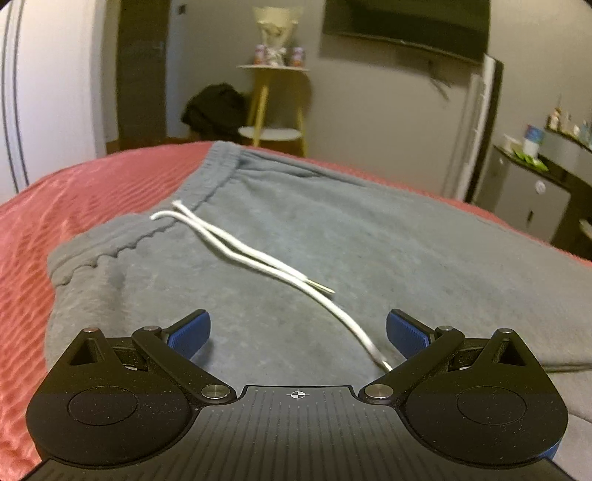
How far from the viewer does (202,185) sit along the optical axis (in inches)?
13.02

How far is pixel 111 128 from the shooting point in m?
2.373

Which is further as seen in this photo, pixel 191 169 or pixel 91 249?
pixel 191 169

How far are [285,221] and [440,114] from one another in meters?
1.546

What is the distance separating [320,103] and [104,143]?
1.325 meters

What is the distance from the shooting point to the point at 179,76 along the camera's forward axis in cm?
191.0

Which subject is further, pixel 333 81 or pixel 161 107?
pixel 161 107

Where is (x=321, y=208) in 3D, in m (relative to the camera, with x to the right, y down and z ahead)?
(0.026, -0.043, 0.314)

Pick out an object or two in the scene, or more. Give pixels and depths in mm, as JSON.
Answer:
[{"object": "waistband", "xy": [207, 184], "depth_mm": 335}, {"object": "grey cabinet", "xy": [529, 199], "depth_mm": 938}, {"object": "white drawstring", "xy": [258, 259], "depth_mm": 225}, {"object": "yellow side table", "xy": [273, 107], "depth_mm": 1717}, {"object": "red bedspread", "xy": [92, 192], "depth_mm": 340}]

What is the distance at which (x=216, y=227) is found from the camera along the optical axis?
0.821ft

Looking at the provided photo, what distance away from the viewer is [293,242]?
264 mm

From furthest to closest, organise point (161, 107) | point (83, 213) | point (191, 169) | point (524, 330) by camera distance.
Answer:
point (161, 107) > point (191, 169) > point (83, 213) > point (524, 330)

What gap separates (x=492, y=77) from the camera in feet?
2.924

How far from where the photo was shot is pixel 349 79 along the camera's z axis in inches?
57.80

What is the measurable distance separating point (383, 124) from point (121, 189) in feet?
5.110

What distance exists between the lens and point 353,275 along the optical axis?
0.233m

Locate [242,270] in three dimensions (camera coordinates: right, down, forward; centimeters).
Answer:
(-4.5, 2.0, 22.4)

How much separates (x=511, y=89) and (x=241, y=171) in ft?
5.159
